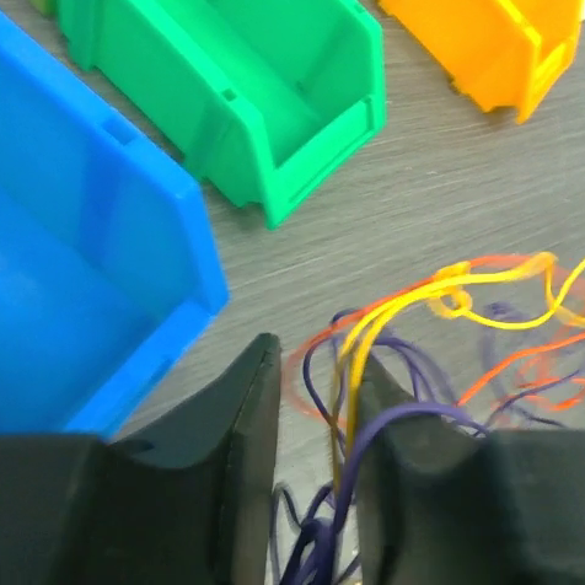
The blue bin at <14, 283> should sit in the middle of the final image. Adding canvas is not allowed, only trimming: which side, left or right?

right

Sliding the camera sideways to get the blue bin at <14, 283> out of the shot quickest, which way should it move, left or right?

right

